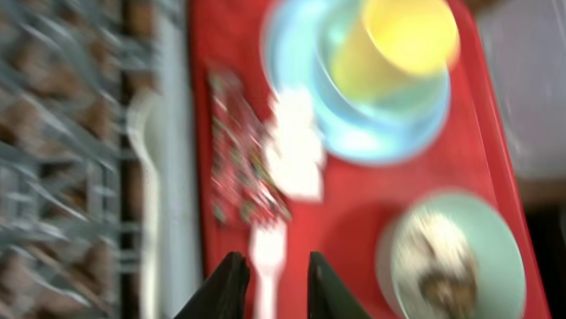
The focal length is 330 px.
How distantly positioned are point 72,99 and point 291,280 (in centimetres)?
21.9

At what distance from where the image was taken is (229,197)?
0.842 ft

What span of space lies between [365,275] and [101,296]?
20.0cm

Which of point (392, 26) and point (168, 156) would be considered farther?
point (392, 26)

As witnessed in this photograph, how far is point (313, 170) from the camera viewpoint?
250 mm

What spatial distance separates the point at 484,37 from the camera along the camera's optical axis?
364 mm

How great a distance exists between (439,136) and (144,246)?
0.929 ft

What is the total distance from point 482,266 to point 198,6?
0.34m

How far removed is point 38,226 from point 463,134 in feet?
1.23

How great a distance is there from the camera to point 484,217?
28.0 centimetres

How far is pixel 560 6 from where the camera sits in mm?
284

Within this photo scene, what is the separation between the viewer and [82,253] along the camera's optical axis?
22.9cm

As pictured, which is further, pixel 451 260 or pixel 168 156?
pixel 451 260

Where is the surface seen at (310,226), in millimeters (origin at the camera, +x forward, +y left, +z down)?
(278, -23, 55)

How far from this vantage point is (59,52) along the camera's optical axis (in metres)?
0.24

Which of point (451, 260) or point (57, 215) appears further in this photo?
point (451, 260)

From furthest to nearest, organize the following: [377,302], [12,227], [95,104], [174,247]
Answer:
[377,302]
[95,104]
[12,227]
[174,247]

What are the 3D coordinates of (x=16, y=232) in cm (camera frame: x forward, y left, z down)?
(21.0, 17.0, 4.6)

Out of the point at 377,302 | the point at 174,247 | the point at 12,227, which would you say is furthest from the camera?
the point at 377,302

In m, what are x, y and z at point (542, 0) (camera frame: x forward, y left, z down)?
(0.298, -0.235, -0.144)

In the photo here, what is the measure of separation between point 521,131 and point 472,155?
58 millimetres

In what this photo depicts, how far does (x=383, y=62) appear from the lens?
0.747ft

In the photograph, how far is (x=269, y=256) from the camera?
0.848 feet
